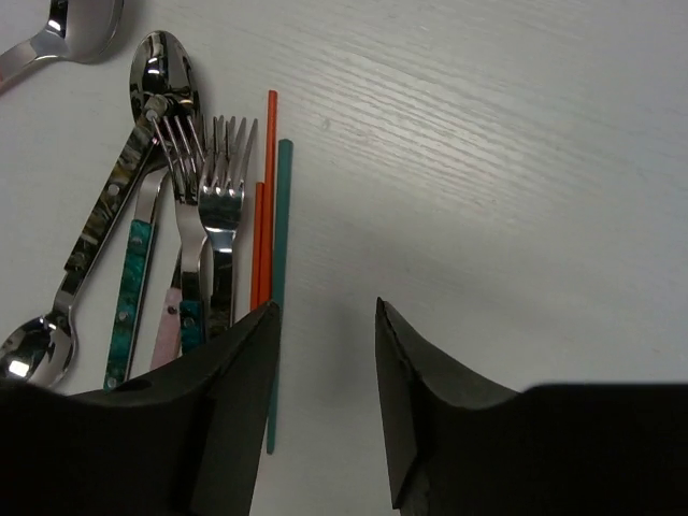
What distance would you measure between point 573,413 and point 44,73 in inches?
11.68

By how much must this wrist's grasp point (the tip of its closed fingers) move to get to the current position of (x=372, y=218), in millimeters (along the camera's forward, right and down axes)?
(80, 22, -41)

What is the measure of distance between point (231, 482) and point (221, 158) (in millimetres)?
171

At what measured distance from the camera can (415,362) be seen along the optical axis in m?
0.09

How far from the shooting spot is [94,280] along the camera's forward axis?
0.25 meters

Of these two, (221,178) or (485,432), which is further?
(221,178)

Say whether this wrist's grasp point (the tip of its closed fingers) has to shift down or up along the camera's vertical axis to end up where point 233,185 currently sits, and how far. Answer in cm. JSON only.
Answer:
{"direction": "up", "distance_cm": 5.8}

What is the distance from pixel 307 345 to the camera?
0.25 m

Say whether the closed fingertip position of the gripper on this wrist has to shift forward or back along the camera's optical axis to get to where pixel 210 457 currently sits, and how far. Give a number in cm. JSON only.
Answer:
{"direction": "back", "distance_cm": 7.6}

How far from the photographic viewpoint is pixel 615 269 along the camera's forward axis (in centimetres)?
22.2

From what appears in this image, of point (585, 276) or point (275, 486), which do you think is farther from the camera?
point (275, 486)

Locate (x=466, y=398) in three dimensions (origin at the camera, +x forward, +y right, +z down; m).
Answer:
(0.069, 0.020, 0.022)

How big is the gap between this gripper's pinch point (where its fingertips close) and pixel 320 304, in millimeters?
93

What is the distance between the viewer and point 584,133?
0.21m

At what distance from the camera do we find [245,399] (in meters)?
0.10

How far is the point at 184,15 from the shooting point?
0.22m

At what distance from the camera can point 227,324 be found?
0.24 metres

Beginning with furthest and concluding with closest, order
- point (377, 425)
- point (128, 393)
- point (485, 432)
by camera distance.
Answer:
point (377, 425)
point (128, 393)
point (485, 432)

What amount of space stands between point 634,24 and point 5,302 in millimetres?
383

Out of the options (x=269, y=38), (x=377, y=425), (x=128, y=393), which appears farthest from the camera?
(x=377, y=425)

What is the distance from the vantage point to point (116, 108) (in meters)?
0.23

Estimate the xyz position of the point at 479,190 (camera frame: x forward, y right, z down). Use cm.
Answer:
(22.1, 7.1, -3.9)

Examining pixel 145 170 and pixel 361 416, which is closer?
pixel 145 170

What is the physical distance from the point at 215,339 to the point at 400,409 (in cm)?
4.9

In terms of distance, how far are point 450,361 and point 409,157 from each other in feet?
0.50

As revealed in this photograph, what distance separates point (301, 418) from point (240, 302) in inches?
3.16

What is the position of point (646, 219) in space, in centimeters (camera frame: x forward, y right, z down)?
(21.6, 15.7, -2.3)
